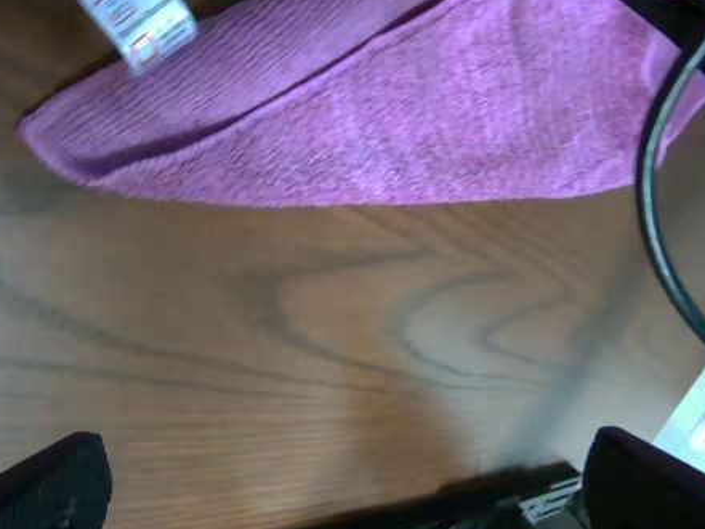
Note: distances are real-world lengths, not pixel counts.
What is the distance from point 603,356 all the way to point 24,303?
522 millimetres

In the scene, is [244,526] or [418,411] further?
[418,411]

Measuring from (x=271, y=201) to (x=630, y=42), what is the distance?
8.95 inches

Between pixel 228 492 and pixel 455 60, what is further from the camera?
pixel 228 492

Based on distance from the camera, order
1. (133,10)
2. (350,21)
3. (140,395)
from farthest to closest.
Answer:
(140,395), (350,21), (133,10)

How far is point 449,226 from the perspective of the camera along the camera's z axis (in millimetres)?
278

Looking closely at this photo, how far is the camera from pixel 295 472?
30.2 cm

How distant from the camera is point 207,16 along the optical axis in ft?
0.517

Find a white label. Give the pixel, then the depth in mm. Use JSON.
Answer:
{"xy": [136, 21], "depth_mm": 127}

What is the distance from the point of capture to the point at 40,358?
177 millimetres

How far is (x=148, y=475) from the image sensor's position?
0.234 metres

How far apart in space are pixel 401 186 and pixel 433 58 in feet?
0.182

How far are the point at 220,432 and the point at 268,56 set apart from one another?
17.2 centimetres

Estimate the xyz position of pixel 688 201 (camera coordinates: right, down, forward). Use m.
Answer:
(0.300, -0.057, 0.471)

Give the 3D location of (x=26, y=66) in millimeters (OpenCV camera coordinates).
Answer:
(-87, -53, 136)

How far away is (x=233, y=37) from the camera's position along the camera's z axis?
16.1 centimetres

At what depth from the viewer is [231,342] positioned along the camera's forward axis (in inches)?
8.88

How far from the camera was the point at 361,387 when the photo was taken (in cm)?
30.1

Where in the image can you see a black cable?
(654,236)
